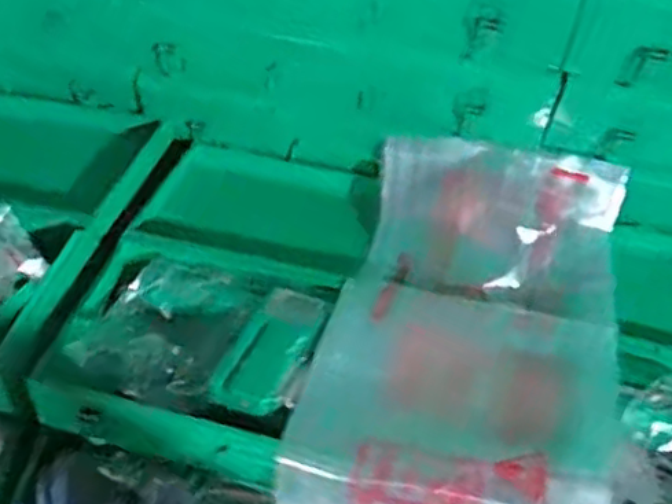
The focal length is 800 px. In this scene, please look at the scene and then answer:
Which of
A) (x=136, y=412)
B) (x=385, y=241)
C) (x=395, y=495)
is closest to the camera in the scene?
(x=395, y=495)

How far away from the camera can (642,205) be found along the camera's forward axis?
652 millimetres

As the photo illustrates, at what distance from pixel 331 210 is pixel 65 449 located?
0.999 feet

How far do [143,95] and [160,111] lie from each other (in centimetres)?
2.0

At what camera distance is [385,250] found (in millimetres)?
662

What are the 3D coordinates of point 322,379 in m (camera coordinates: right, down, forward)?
(-0.009, 0.084, 0.523)

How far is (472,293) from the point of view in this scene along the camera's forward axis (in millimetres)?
608

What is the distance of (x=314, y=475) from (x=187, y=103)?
353mm

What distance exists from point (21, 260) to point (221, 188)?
0.19m

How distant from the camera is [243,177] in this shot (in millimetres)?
709

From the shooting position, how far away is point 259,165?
71.6cm

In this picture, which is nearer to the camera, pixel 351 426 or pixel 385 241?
pixel 351 426

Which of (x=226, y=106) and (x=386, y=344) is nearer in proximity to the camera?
(x=386, y=344)

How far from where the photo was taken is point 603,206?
64.1 centimetres

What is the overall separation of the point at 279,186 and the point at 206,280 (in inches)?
5.71

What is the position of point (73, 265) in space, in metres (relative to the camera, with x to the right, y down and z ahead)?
(-0.196, 0.010, 0.590)

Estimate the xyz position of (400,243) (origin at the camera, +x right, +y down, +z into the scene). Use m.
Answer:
(0.053, -0.007, 0.659)

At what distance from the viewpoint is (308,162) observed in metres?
0.72

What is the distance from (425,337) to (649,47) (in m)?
0.24

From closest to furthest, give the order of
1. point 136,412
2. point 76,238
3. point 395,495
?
point 395,495 → point 136,412 → point 76,238

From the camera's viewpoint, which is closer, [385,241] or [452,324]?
[452,324]

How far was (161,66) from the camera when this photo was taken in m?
0.68

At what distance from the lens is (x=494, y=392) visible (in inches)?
21.00
